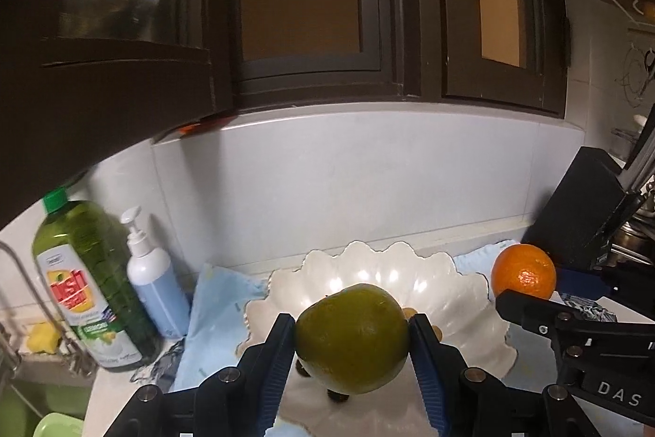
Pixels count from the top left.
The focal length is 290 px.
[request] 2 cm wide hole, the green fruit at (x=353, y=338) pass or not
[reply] No.
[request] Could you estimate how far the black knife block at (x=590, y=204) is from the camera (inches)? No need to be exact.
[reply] It's roughly 13 in from the lens.
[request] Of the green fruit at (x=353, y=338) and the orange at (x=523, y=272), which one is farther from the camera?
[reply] The orange.
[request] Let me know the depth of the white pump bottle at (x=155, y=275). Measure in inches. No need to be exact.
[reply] About 11 in from the camera.
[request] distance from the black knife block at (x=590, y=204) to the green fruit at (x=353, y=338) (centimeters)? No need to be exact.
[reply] Close to 44 cm.
